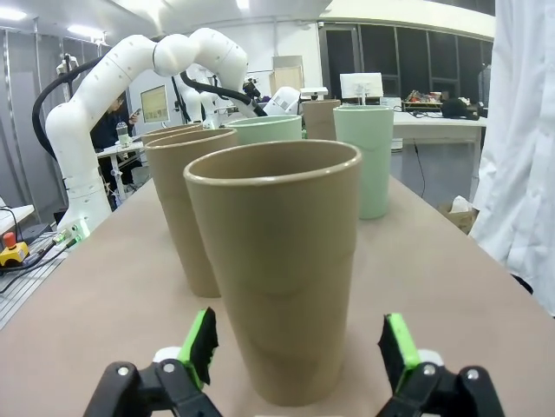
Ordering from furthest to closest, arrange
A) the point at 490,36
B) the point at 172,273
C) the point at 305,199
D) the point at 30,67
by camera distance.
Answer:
the point at 490,36 → the point at 30,67 → the point at 172,273 → the point at 305,199

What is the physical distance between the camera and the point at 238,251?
0.131 metres

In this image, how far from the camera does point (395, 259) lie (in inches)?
13.65

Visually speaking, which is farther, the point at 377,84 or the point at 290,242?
the point at 377,84

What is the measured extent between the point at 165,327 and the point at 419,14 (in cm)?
644.3

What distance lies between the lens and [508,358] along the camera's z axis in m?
0.183

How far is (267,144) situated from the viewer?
0.622 feet

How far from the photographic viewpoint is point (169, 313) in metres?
0.293

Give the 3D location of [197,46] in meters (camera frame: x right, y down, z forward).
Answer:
(-0.207, -0.444, 0.705)

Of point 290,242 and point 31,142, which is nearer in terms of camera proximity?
point 290,242

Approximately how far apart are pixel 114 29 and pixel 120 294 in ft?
18.213

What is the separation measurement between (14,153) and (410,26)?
6.696m

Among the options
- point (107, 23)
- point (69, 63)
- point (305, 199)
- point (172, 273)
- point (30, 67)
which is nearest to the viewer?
point (305, 199)

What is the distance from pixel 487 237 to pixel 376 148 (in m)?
0.271

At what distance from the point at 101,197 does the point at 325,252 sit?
2.653 feet

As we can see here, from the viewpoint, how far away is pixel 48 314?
0.291m

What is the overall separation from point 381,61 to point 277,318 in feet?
19.973

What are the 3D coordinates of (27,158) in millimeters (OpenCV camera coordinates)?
(-3269, -779, 3086)

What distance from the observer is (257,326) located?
152 mm

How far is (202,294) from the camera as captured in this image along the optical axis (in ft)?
1.028

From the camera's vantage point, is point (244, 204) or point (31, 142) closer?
point (244, 204)

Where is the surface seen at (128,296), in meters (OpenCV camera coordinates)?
(-0.171, 0.091, 0.324)

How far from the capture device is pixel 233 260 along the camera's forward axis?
0.135m
